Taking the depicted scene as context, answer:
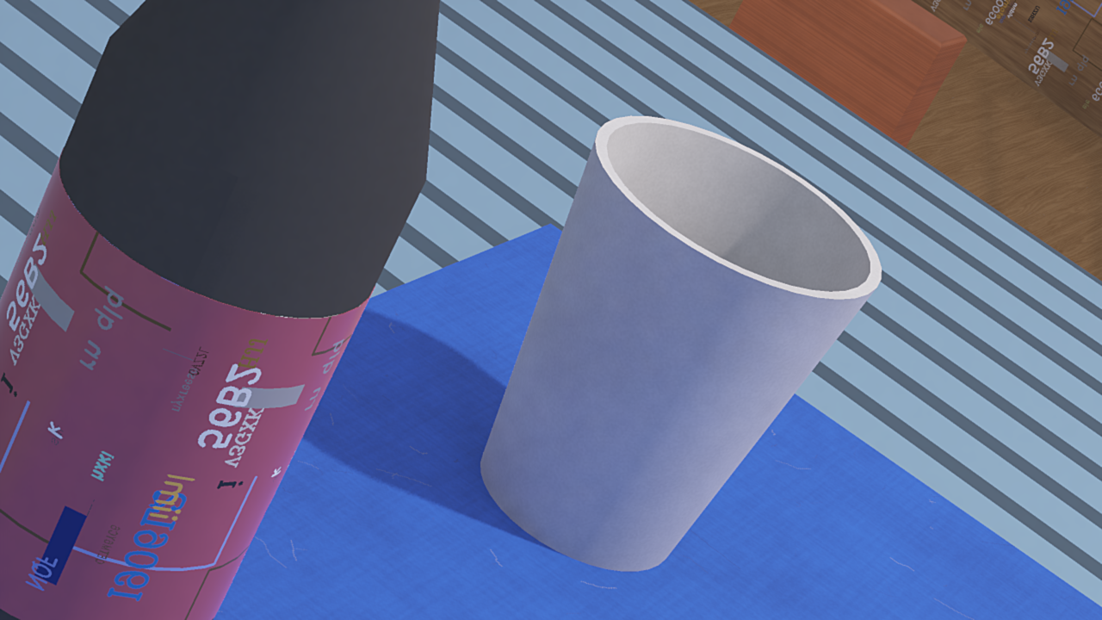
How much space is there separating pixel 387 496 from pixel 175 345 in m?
0.201

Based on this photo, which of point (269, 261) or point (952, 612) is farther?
point (952, 612)

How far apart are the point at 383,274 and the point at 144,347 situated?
298 mm

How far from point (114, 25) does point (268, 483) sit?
35.6 cm

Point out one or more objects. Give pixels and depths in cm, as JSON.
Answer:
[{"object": "cup", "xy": [666, 338], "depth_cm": 62.5}]

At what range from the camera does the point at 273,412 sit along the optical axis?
0.468 metres

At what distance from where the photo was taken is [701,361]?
627 millimetres

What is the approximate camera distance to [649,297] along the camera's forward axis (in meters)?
0.622

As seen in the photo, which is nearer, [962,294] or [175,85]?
[175,85]

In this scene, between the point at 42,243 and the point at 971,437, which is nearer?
the point at 42,243

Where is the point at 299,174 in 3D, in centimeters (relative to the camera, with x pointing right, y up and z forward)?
(-4.1, 2.2, 44.0)

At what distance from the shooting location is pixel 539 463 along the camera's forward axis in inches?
25.78

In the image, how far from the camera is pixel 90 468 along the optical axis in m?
0.464

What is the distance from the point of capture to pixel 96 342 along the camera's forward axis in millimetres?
455

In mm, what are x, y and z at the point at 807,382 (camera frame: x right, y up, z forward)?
(78, -22, 813)

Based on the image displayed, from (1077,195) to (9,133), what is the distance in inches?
116.83

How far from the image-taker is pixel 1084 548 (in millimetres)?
800

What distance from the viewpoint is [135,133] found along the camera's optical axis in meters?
0.443
